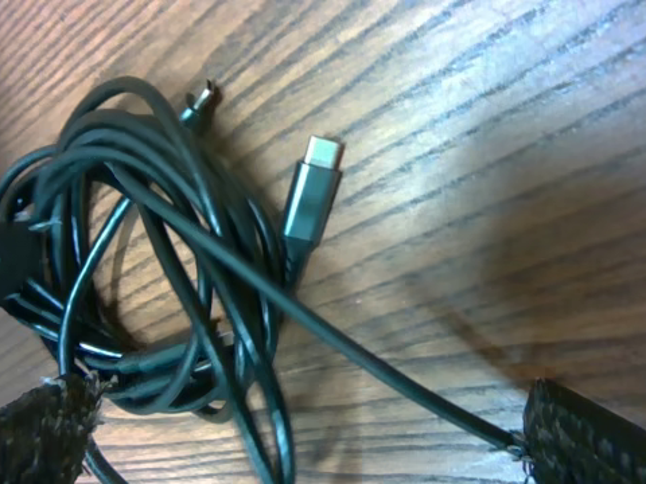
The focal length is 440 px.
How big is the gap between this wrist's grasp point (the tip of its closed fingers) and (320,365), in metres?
0.04

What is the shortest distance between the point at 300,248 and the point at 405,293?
32mm

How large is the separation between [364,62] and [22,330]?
194 millimetres

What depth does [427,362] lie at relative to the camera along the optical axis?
0.12 meters

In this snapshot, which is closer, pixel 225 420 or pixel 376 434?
pixel 376 434

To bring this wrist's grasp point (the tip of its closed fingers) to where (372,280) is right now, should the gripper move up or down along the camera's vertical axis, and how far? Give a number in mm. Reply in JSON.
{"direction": "up", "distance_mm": 24}

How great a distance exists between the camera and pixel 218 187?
0.12 metres

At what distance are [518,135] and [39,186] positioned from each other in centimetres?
14.9

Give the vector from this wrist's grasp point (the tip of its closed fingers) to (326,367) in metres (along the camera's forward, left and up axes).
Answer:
(0.036, -0.003, -0.003)

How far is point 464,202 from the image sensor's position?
10.7cm

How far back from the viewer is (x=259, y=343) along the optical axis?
0.11 meters

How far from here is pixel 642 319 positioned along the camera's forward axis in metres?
0.10

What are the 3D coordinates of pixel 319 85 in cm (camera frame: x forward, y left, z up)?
(11.8, 0.1, 4.2)

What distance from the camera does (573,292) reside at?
100mm

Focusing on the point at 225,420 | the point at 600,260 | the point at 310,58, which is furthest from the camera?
the point at 225,420

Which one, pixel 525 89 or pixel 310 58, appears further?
pixel 310 58

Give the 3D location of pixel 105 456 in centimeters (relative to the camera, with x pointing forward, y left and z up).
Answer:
(18.7, 9.4, -9.3)

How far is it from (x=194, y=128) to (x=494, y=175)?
9.0 centimetres

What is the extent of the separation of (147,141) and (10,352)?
0.16m

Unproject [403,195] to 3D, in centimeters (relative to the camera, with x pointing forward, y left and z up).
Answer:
(11.3, -2.1, 1.2)

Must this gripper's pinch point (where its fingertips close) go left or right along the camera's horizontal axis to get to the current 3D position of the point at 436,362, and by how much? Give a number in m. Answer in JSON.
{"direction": "right", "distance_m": 0.032}

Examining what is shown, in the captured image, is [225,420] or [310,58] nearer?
[310,58]

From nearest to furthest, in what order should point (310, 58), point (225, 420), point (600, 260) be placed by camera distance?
1. point (600, 260)
2. point (310, 58)
3. point (225, 420)

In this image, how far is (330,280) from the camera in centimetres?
12.6

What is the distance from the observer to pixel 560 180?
97 millimetres

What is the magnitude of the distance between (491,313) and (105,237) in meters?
0.13

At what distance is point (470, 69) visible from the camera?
10.2 cm
